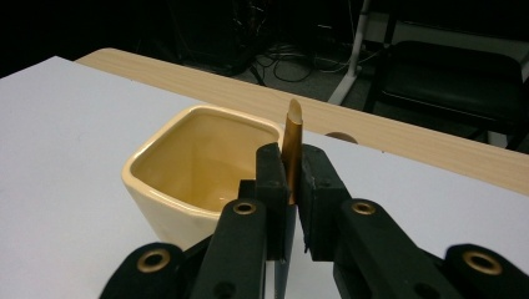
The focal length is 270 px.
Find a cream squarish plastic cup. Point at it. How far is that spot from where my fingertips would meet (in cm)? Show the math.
Where the fingertips would meet: pixel (285, 165), depth ≈ 11.2 cm
Cream squarish plastic cup: pixel (184, 171), depth ≈ 21.1 cm
Ahead = object depth - fingertip depth = 21.1 - 11.2 = 9.9 cm
Right of the fingertips ≈ -7.1 cm
Down from the fingertips ≈ 1.1 cm
Total distance = √(ahead² + right² + down²) = √(9.9² + (-7.1)² + 1.1²) = 12.2 cm
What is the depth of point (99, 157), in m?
0.319
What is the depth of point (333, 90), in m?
1.593
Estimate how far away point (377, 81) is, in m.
0.892
